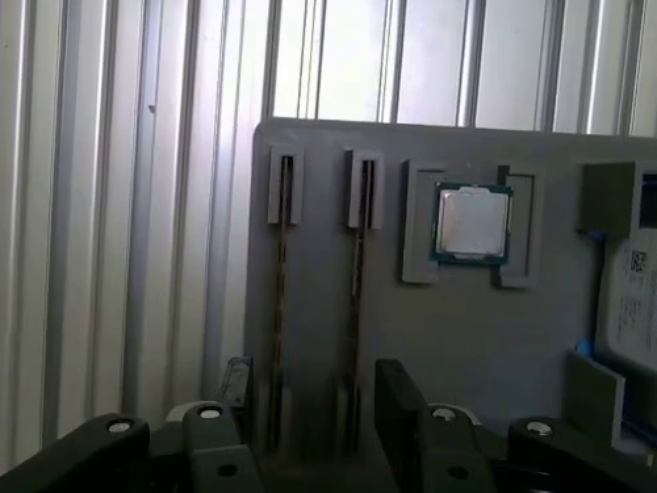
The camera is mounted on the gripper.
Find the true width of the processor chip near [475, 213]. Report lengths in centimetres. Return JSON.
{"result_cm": 3}
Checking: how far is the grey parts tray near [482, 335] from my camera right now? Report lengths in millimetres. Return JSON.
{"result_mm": 255}
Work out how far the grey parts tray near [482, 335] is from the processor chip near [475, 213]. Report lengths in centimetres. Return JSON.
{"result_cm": 6}
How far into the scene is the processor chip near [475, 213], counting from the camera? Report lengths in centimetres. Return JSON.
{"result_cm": 24}
